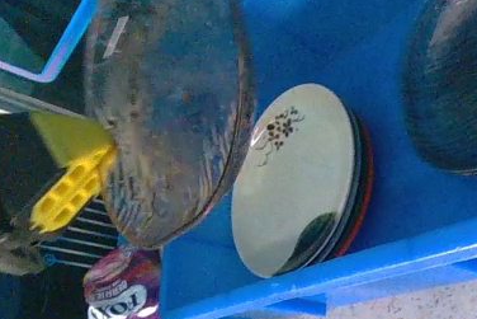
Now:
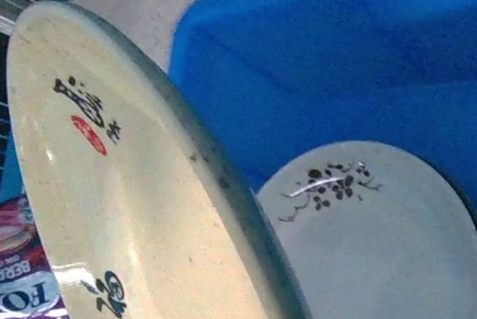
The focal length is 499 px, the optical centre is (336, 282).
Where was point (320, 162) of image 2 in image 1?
[271, 117]
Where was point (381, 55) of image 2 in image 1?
[294, 45]
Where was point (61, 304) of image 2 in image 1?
[148, 303]
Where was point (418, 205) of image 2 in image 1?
[321, 113]
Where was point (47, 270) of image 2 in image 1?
[137, 283]
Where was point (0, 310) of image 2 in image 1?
[109, 316]
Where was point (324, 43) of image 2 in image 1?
[259, 49]
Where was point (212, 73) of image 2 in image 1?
hidden
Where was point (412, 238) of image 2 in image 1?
[323, 134]
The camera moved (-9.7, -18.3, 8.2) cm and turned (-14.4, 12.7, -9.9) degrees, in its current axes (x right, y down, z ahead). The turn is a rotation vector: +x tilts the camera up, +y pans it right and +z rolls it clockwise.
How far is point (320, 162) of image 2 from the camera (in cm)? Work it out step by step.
Match in image 1: (271, 117)
Lens distortion: small
Without the rotation = (271, 117) rotated by (14.4, -12.7, 9.9) degrees = (184, -74)
Shift in y = -74 - 162 = -236 px
Pixels from centre = -74 - 282 = -356 px
Depth = (focal length × move down - pixels from centre × move ahead) / shift = (499 × (-18.3) - (-356) × 8.2) / (-236) = (-9131.7 - (-2919.2)) / (-236) = -6212.5 / (-236) = 26.3 cm
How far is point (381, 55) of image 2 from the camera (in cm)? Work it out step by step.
Match in image 1: (294, 45)
Lens distortion: small
Without the rotation = (294, 45) rotated by (14.4, -12.7, 9.9) degrees = (224, -164)
Shift in y = -164 - 55 = -219 px
Pixels from centre = -164 - 282 = -446 px
Depth = (focal length × move down - pixels from centre × move ahead) / shift = (499 × (-18.3) - (-446) × 8.2) / (-219) = (-9131.7 - (-3657.2)) / (-219) = -5474.5 / (-219) = 25.0 cm
